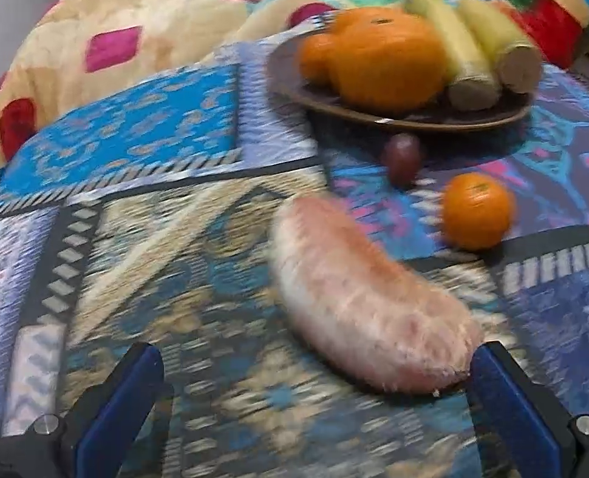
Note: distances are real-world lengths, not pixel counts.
The Euclidean distance from point 216,320 to point 504,380 measures 102 millimetres.
Of point 352,407 and point 216,320, the lower depth value goes to point 352,407.
Point 574,350 has a depth from the camera of 109 millimetres.
Comparing point 192,187 with point 199,73, the nearer to the camera is point 192,187.
In camera coordinates, point 522,301 has a depth of 128 millimetres.
